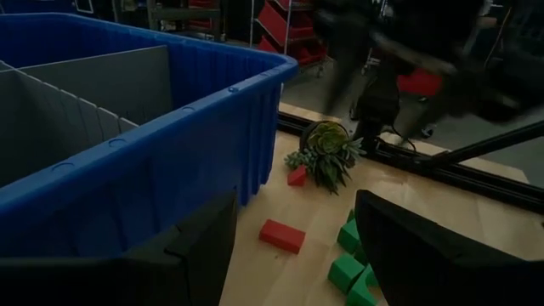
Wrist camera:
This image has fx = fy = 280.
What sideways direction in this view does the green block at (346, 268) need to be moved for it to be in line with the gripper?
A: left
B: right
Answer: A
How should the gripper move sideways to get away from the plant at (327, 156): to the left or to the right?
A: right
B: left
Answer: B
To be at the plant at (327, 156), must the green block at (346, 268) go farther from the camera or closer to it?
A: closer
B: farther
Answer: B
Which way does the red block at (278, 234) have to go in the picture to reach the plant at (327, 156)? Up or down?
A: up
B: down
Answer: A
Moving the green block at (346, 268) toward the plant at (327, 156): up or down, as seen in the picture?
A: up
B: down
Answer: A
